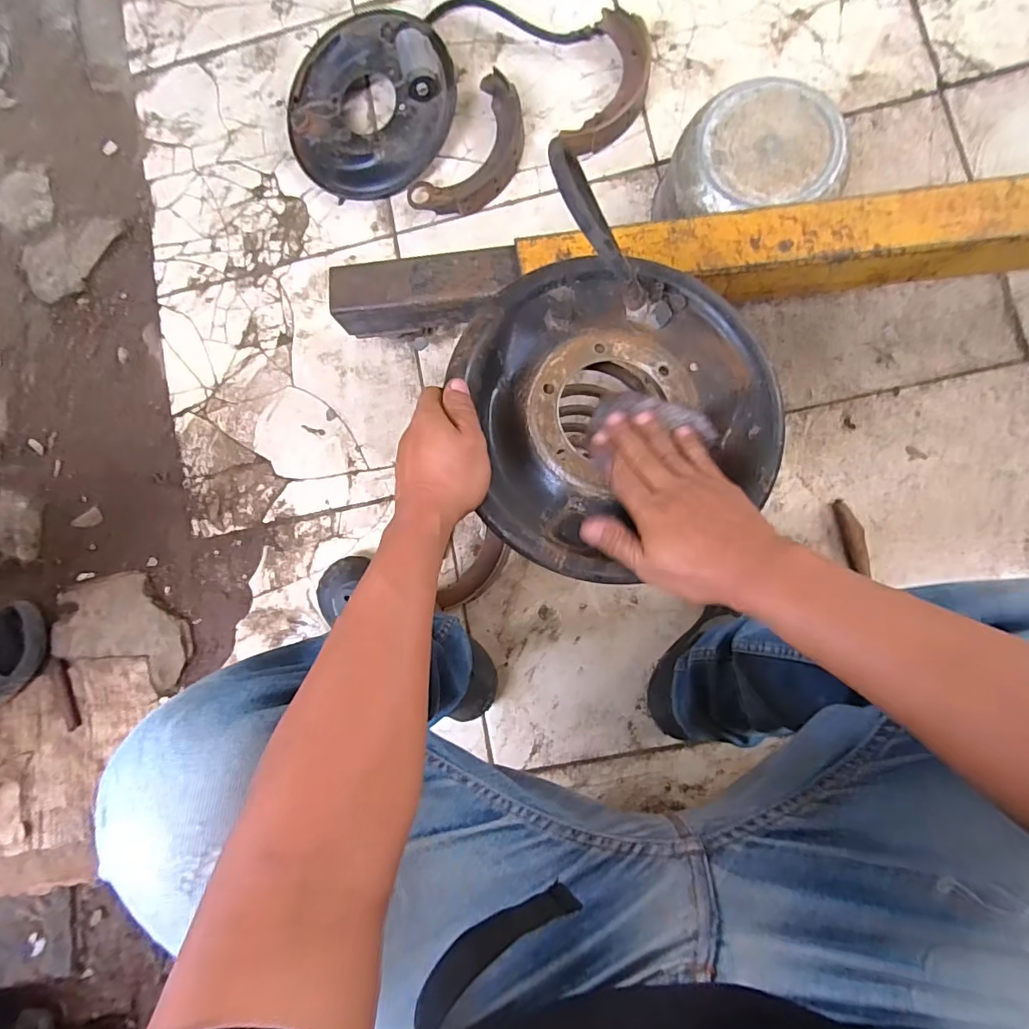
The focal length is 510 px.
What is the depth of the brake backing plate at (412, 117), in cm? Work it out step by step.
Edges: (372, 9), (370, 200)
Physical size parallel to the image plane ≈ 29.1 cm
Apparent size = √((372 - 370)² + (200 - 9)²) = 191 px
Depth = focal length · physical size / apparent size = 510 · 29.1 / 191 = 77.7 cm
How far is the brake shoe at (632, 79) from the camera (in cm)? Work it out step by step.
Edges: (633, 14), (583, 156)
Physical size parallel to the image plane ≈ 22.0 cm
Apparent size = √((633 - 583)² + (156 - 14)²) = 151 px
Depth = focal length · physical size / apparent size = 510 · 22.0 / 151 = 74.3 cm
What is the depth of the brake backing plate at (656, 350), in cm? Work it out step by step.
Edges: (445, 375), (775, 377)
Physical size parallel to the image plane ≈ 26.5 cm
Apparent size = √((775 - 445)² + (377 - 375)²) = 330 px
Depth = focal length · physical size / apparent size = 510 · 26.5 / 330 = 41.0 cm
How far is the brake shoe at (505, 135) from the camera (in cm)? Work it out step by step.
Edges: (506, 77), (415, 209)
Physical size parallel to the image plane ≈ 24.3 cm
Apparent size = √((506 - 415)² + (209 - 77)²) = 160 px
Depth = focal length · physical size / apparent size = 510 · 24.3 / 160 = 77.5 cm
